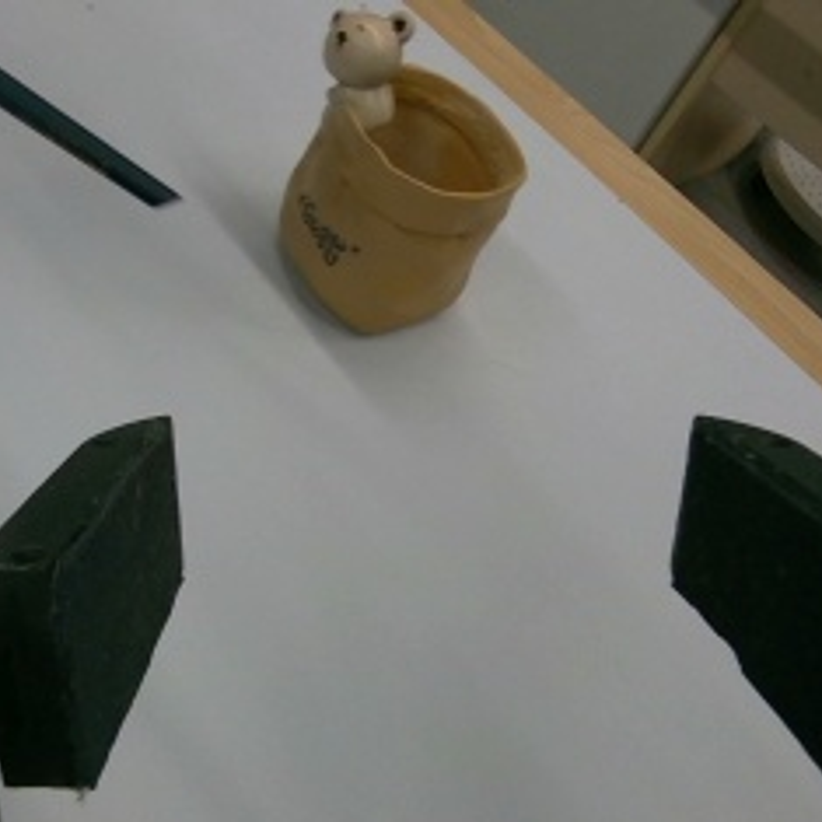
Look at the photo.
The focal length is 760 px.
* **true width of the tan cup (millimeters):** 75
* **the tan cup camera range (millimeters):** 255
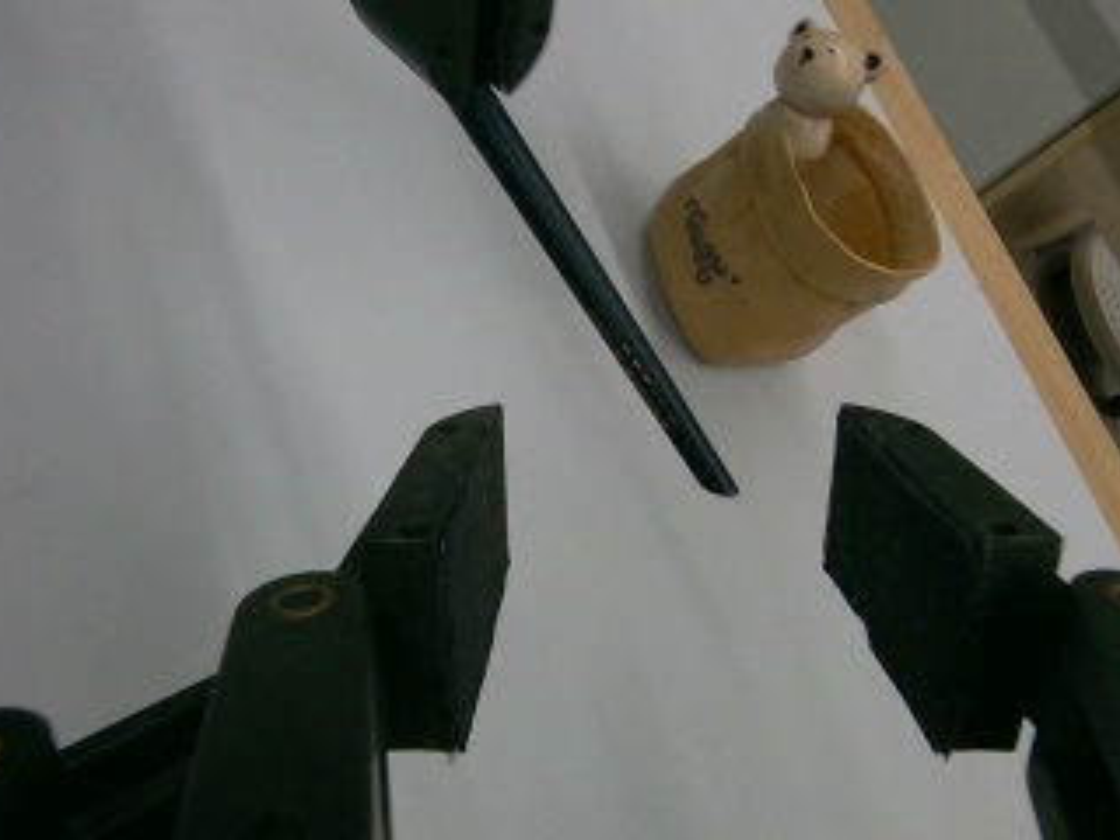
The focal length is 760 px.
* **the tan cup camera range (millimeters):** 237
